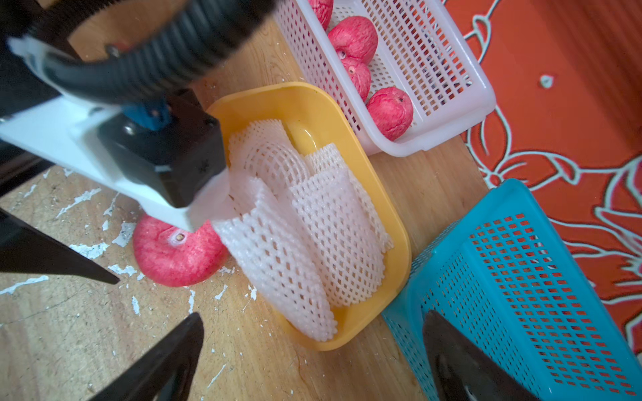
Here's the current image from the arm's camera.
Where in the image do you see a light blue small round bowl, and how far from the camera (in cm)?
Not in view.
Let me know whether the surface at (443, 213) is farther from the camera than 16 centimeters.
Yep.
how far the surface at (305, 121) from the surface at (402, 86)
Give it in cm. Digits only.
24.6
